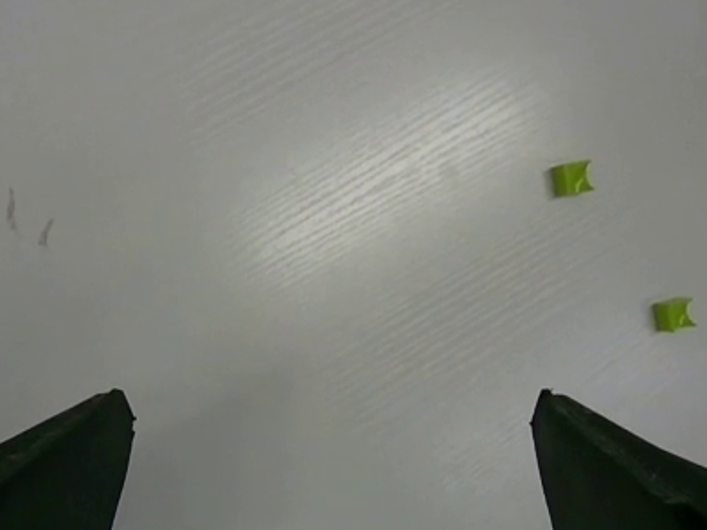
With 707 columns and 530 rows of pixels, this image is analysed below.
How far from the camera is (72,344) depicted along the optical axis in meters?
0.315

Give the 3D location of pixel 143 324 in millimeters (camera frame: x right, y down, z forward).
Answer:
(-96, 27, 322)

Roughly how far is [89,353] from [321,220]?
0.404ft

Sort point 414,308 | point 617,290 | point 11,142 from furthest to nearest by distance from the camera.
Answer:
point 617,290 → point 414,308 → point 11,142

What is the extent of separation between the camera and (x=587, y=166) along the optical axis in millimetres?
375

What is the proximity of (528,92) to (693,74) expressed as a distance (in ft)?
0.329

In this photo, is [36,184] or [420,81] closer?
[36,184]

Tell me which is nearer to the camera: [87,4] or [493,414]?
[87,4]

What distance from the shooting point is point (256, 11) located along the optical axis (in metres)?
0.338

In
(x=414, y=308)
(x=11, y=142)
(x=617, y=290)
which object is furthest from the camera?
(x=617, y=290)

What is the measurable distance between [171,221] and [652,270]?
0.254 meters

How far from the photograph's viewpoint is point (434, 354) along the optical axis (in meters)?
0.353

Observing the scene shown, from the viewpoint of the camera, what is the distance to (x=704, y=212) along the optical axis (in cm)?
39.1

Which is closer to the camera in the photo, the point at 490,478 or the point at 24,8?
the point at 24,8

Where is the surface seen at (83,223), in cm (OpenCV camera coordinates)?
(-12.0, -1.8, 31.8)

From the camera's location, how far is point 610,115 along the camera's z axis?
0.379 m

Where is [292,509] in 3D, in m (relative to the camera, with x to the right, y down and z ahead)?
(-0.030, 0.119, 0.336)

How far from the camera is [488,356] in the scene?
0.360 meters

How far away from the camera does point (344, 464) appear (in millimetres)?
342

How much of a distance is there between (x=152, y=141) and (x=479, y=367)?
19.3cm

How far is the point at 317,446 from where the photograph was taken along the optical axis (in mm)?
339

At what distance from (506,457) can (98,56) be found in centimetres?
27.6

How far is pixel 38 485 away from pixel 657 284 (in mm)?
352
